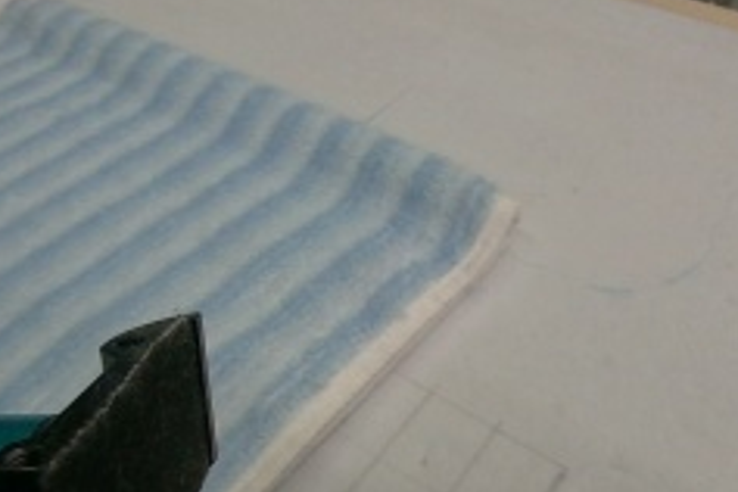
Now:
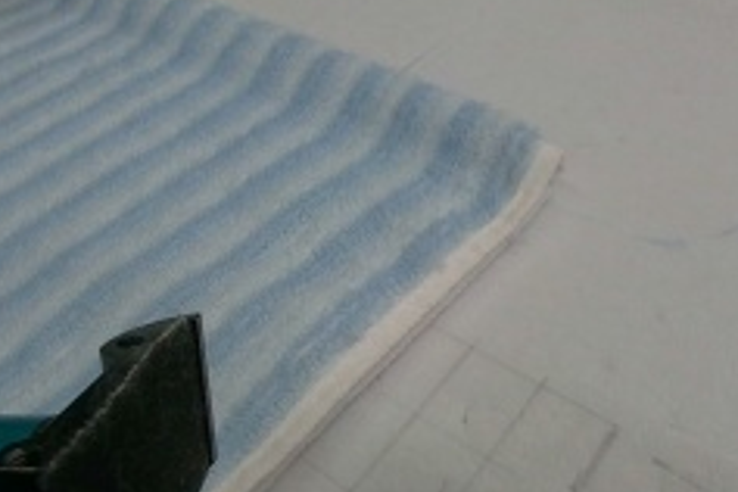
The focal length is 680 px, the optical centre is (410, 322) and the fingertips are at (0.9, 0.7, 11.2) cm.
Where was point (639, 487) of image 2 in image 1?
out of view
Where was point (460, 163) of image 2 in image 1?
[422, 214]
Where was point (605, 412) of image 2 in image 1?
[555, 455]
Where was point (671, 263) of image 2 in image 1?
[618, 310]
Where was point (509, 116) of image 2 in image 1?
[468, 170]
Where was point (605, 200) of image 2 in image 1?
[558, 251]
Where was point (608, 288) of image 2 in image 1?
[560, 335]
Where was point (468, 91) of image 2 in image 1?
[429, 144]
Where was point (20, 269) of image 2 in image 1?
out of view
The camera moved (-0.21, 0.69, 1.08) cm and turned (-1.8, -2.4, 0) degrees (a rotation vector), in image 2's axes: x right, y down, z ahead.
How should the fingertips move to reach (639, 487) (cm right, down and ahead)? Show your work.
In image 1: out of view, so can't triangulate
Depth by eye ≈ 14.4 cm
Right of the camera = (x - centre x) · depth / focal length = (639 - 410) · 14.4 / 680 = 4.8 cm
Down from the camera = (y - centre y) · depth / focal length = (487 - 322) · 14.4 / 680 = 3.5 cm
Offset = (right, down, depth) - fingertips = (4.8, 3.5, 14.4) - (0.9, 0.7, 11.2) = (3.9, 2.8, 3.2) cm
Is that point where the fingertips would close? no
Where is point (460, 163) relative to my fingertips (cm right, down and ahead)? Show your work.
In image 1: (422, 214)
Lens distortion: small
Without the rotation = (422, 214) rotated by (1.8, 2.4, 0) degrees = (451, 192)
Disparity in y = 192 - 163 = 29 px
Pixels from centre = 192 - 322 = -130 px
Depth = (focal length · move down - pixels from centre · move ahead) / disparity = (680 · 0.69 - (-130) · 1.08) / 29 = (469.2 - (-140.4)) / 29 = 609.6 / 29 = 21.0 cm
Right of the camera = (x - centre x) · depth / focal length = (460 - 410) · 21.0 / 680 = 1.5 cm
Down from the camera = (y - centre y) · depth / focal length = (163 - 322) · 21.0 / 680 = -4.9 cm
Offset = (right, down, depth) - fingertips = (1.5, -4.9, 21.0) - (0.9, 0.7, 11.2) = (0.6, -5.6, 9.8) cm
Is that point where the fingertips would close? no
